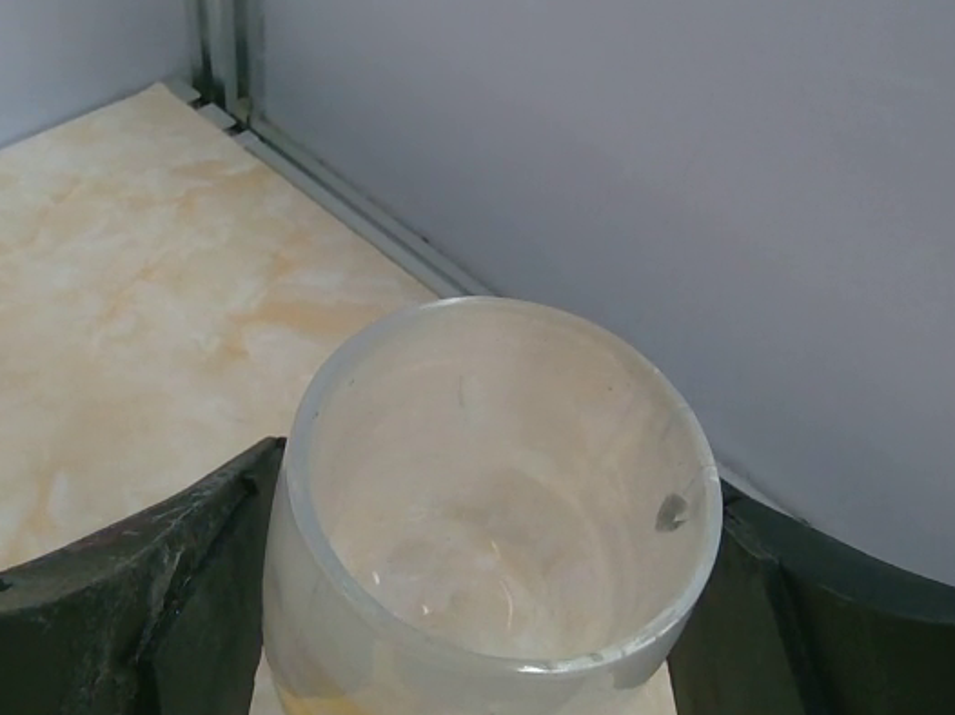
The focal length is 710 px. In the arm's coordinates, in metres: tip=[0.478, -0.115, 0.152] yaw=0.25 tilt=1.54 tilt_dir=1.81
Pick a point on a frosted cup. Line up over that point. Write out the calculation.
Frosted cup: at (498, 516)
Where the gripper would land: (470, 463)
Error right in the image ≈ 0.008 m
Error up in the image ≈ -0.005 m
Image right, in the arm's axes = (cos(yaw), sin(yaw)) = (cos(0.25), sin(0.25)) = (0.969, 0.247)
Image up, in the arm's axes = (-sin(yaw), cos(yaw)) = (-0.247, 0.969)
Move = error right · image right + error up · image up = 0.008 · (0.969, 0.247) + (-0.005) · (-0.247, 0.969) = (0.009, -0.003) m
Goal = tip + move = (0.478, -0.115) + (0.009, -0.003) = (0.487, -0.118) m
Length of the move = √(0.009² + (-0.003)²) = 0.009 m
Lined up before moving (within 0.02 m)? 0.009 < 0.02, so yes
